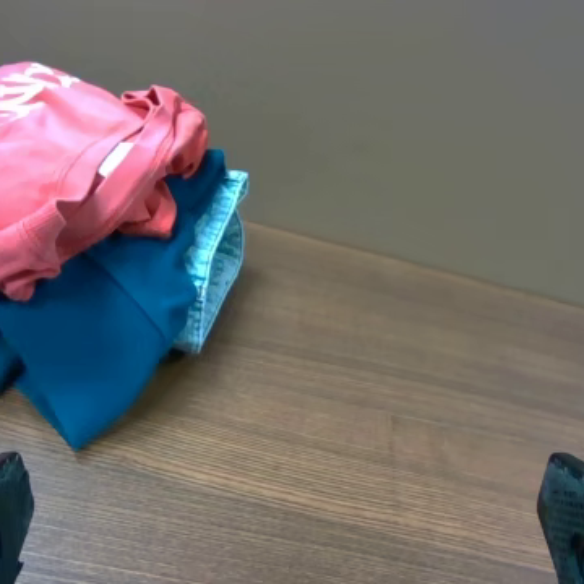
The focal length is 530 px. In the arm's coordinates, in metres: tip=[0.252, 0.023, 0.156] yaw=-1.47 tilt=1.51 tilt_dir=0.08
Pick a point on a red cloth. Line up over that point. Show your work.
Red cloth: pixel (2, 177)
Going straight down, the gripper lands: below the picture
Offset right in the picture ≈ -0.147 m
Offset up in the picture ≈ 0.211 m
Picture right, in the arm's axes = (cos(yaw), sin(yaw)) = (cos(-1.47), sin(-1.47)) = (0.101, -0.995)
Picture up, in the arm's axes = (-sin(yaw), cos(yaw)) = (0.995, 0.101)
Move = offset right × picture right + offset up × picture up = -0.147 × (0.101, -0.995) + 0.211 × (0.995, 0.101) = (0.195, 0.168) m
New position = tip + move = (0.252, 0.023) + (0.195, 0.168) = (0.447, 0.191) m
Length of the move = √(0.195² + 0.168²) = 0.257 m
Lined up before moving (within 0.02 m)? 0.257 ≥ 0.02, so no
